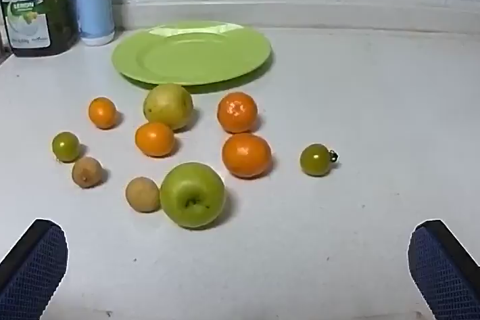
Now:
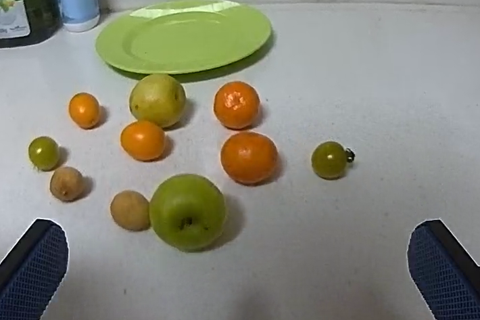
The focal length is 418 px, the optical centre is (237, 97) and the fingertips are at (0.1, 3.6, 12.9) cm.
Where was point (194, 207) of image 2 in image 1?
[199, 189]
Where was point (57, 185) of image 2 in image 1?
[79, 172]
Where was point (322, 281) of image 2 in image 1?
[306, 258]
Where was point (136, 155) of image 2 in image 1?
[148, 151]
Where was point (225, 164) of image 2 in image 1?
[225, 160]
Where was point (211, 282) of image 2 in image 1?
[210, 255]
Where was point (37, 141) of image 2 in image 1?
[60, 135]
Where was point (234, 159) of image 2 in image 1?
[233, 155]
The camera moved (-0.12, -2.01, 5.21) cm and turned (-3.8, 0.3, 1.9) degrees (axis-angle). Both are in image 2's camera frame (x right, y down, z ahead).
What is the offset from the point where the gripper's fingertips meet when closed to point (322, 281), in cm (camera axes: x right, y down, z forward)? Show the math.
Same point in image 1: (306, 258)
Lens distortion: too large to triangulate
Estimated depth: about 24.0 cm
Right of the camera: about 5.3 cm
Down from the camera: about 11.5 cm
From the fingertips = (right, down, depth) - fingertips = (5.3, 11.5, 24.0) - (0.1, 3.6, 12.9) = (5.2, 7.9, 11.1) cm
If I closed now, would that point be between the fingertips? no
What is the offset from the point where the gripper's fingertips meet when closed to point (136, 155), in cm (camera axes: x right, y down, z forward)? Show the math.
Same point in image 1: (148, 151)
Lens distortion: small
With the camera's turn undone = (148, 151) rotated by (3.8, -0.3, -1.9) degrees = (148, 126)
Parallax in y = 126 - 155 = -29 px
Pixels from centre = 126 - 97 = 29 px
Depth = (focal length * move down - pixels from centre * move ahead) / parallax = (418 * (-2.01) - 29 * 5.21) / (-29) = (-840.18 - 151.09) / (-29) = -991.27 / (-29) = 34.2 cm
Right of the camera: about -8.5 cm
Down from the camera: about 4.8 cm
From the fingertips = (right, down, depth) - fingertips = (-8.5, 4.8, 34.2) - (0.1, 3.6, 12.9) = (-8.6, 1.2, 21.3) cm
If I closed now, would that point be between the fingertips? no
